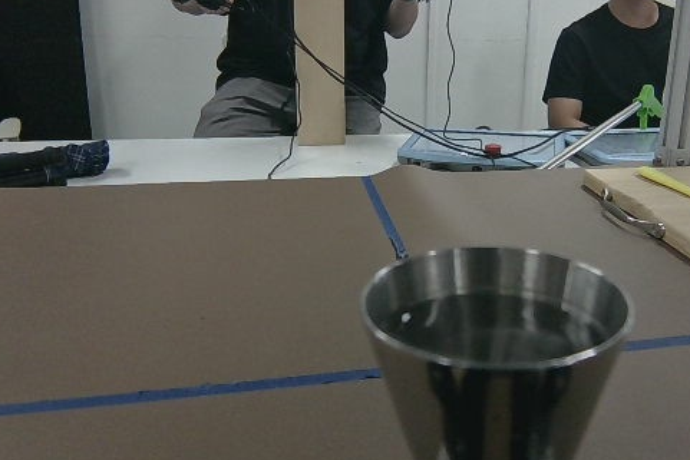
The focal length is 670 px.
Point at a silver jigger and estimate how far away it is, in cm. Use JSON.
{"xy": [498, 341], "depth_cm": 13.0}
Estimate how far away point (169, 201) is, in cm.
66.0
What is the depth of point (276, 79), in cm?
160.2
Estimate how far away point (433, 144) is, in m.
1.245
